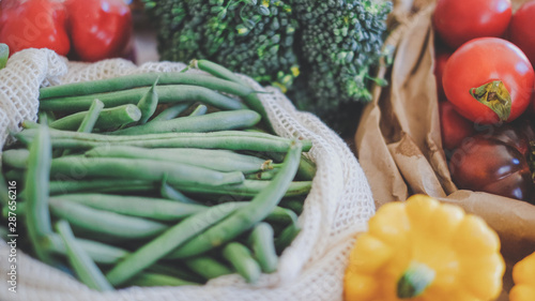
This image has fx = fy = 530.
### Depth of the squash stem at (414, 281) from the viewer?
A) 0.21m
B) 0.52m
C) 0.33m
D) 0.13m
A) 0.21m

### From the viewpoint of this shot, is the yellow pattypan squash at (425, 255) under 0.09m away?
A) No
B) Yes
A) No

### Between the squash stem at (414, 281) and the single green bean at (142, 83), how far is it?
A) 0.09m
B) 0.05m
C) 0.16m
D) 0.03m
C) 0.16m

